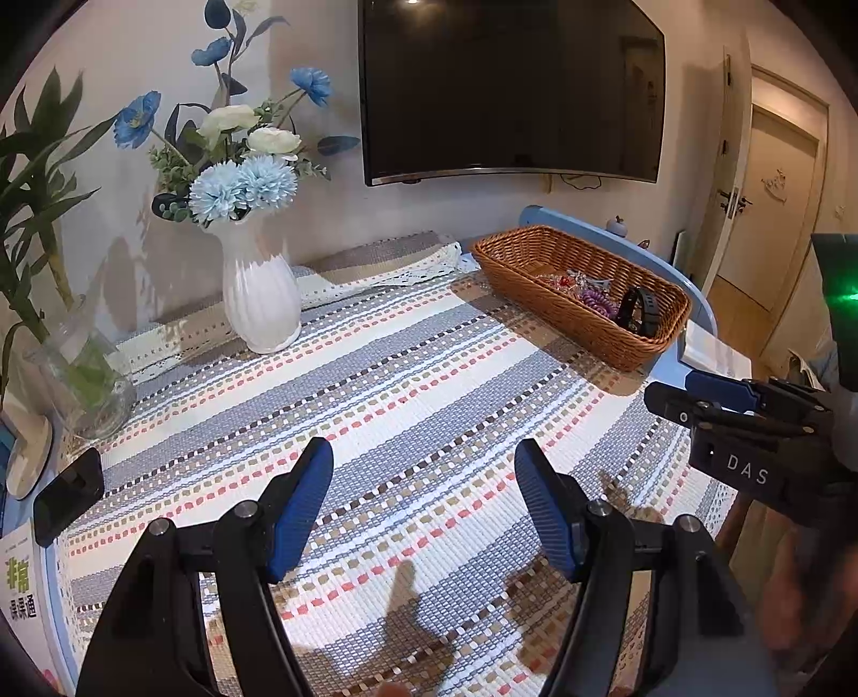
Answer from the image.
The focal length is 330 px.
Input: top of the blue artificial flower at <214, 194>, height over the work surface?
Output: about 219 millimeters
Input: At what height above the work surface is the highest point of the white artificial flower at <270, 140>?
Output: about 243 millimeters
